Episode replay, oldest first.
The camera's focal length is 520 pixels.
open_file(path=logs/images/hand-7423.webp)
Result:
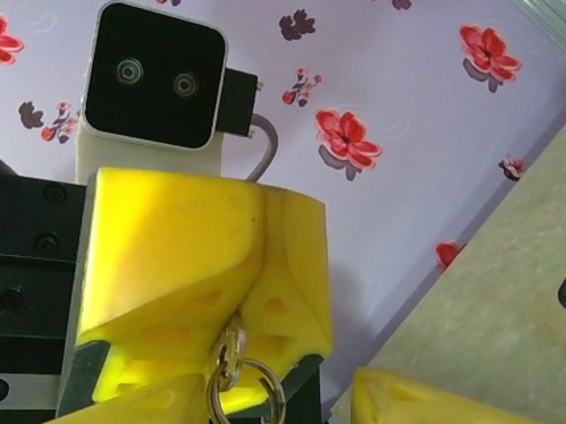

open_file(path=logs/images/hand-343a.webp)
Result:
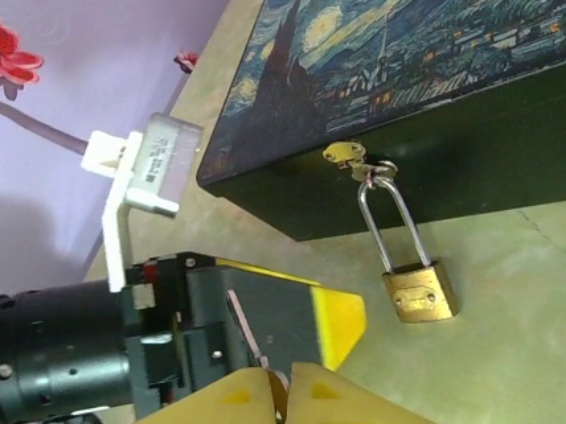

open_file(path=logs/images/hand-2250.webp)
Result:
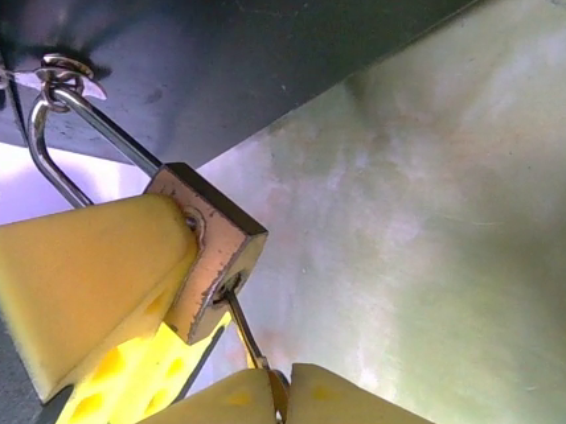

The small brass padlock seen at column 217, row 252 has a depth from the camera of 10 cm.
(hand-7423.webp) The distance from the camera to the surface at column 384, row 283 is 80 cm.
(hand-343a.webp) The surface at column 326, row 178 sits 27 cm from the camera.
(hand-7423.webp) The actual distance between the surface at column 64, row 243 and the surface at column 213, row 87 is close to 7 cm.
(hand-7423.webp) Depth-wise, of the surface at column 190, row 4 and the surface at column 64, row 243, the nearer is the surface at column 64, row 243.
